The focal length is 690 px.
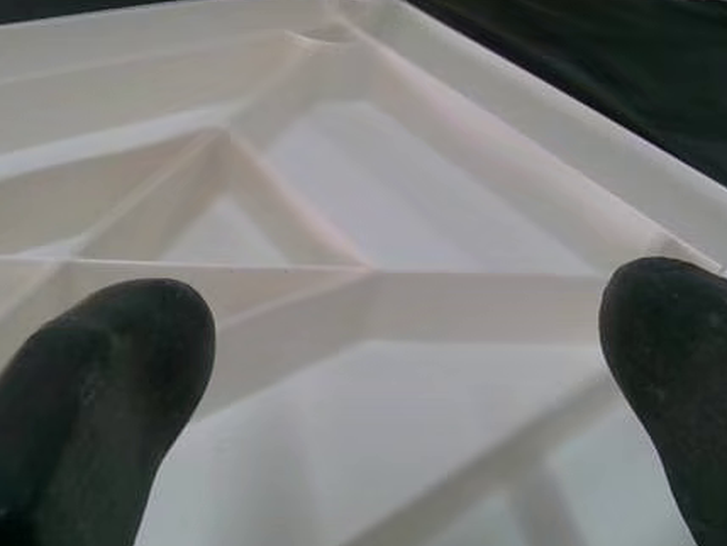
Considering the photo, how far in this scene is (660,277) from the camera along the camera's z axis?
0.09 metres

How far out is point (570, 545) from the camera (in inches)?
7.00

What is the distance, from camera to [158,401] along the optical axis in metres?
0.09

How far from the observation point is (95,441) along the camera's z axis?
67mm

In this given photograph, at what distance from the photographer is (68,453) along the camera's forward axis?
62 mm

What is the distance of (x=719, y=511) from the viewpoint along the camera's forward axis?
0.254ft

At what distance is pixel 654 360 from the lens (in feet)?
0.30

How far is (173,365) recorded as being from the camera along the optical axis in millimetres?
90

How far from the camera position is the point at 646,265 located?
96 millimetres
